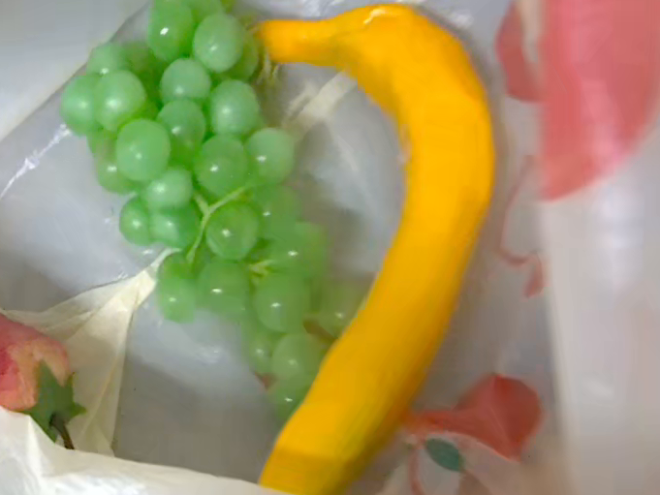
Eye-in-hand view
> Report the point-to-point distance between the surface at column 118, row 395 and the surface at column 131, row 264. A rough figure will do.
About 5 centimetres
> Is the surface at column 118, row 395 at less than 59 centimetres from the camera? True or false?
True
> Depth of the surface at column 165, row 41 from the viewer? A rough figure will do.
About 25 centimetres
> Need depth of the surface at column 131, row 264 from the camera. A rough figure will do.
About 27 centimetres
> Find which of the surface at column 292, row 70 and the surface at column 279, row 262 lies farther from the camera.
The surface at column 292, row 70
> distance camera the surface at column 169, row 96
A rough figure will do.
About 24 centimetres
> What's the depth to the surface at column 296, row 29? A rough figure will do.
About 27 centimetres
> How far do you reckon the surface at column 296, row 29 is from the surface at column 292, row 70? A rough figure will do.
About 2 centimetres
